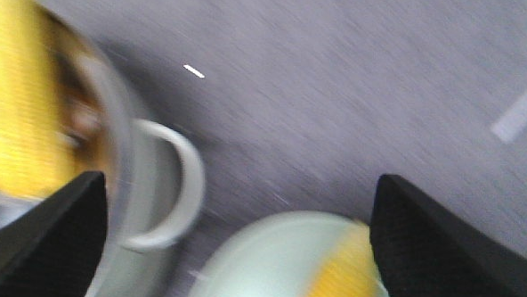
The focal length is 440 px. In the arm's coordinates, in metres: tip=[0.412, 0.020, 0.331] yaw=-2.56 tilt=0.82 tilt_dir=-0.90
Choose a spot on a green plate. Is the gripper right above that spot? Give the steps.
Green plate: pixel (256, 278)
Where the gripper would land: (263, 273)
Error right in the picture ~ -0.006 m
Error up in the picture ~ -0.003 m
Picture right, in the arm's axes = (cos(yaw), sin(yaw)) = (cos(-2.56), sin(-2.56)) = (-0.836, -0.549)
Picture up, in the arm's axes = (-sin(yaw), cos(yaw)) = (0.549, -0.836)
Move = error right * picture right + error up * picture up = -0.006 * (-0.836, -0.549) + (-0.003) * (0.549, -0.836) = (0.003, 0.006) m
Target = tip + move = (0.412, 0.020) + (0.003, 0.006) = (0.415, 0.026) m
Distance to move = sqrt(0.003**2 + 0.006**2) = 0.007 m
Lined up (within 0.02 m)? 0.007 < 0.02, so yes
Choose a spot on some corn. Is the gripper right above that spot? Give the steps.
Corn: pixel (342, 293)
Where the gripper would land: (263, 273)
Error right in the picture ~ 0.055 m
Error up in the picture ~ -0.013 m
Picture right, in the arm's axes = (cos(yaw), sin(yaw)) = (cos(-2.56), sin(-2.56)) = (-0.836, -0.549)
Picture up, in the arm's axes = (-sin(yaw), cos(yaw)) = (0.549, -0.836)
Move = error right * picture right + error up * picture up = 0.055 * (-0.836, -0.549) + (-0.013) * (0.549, -0.836) = (-0.053, -0.019) m
Target = tip + move = (0.412, 0.020) + (-0.053, -0.019) = (0.359, 0.001) m
Distance to move = sqrt((-0.053)**2 + (-0.019)**2) = 0.056 m
Lined up (within 0.02 m)? 0.056 >= 0.02, so no
